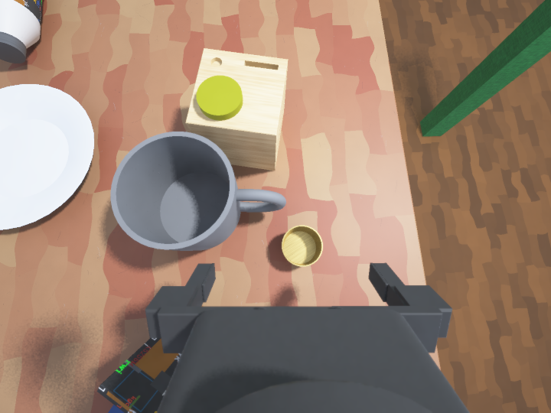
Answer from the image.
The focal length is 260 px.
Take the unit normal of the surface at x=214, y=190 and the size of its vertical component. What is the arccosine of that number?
0 deg
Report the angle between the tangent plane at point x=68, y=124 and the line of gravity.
67 deg
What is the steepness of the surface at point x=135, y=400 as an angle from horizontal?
65 deg
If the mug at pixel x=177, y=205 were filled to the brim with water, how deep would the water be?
3 inches
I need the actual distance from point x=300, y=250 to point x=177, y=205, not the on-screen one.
5 inches
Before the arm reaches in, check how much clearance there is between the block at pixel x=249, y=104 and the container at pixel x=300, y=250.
3 inches
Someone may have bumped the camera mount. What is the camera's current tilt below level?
77 deg
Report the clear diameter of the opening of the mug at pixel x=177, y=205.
3 inches
